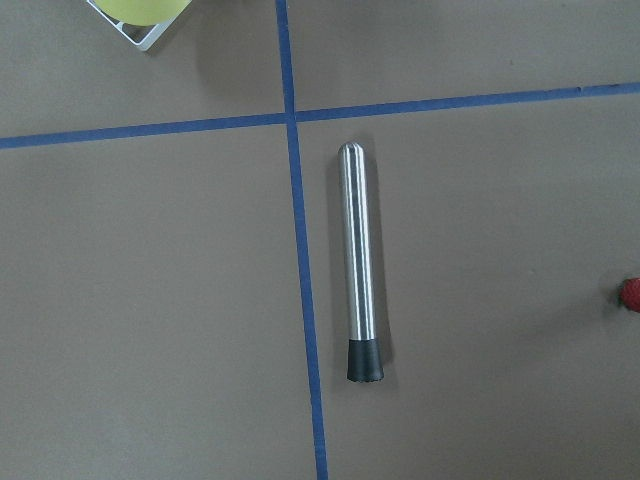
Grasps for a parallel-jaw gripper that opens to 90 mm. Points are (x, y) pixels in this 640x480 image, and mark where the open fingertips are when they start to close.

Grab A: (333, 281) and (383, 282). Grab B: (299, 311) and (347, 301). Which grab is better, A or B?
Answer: A

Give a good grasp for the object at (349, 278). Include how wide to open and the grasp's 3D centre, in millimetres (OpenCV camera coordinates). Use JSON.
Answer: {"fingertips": [[332, 260], [381, 258]], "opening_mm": 44, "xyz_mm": [33, 15, 417]}

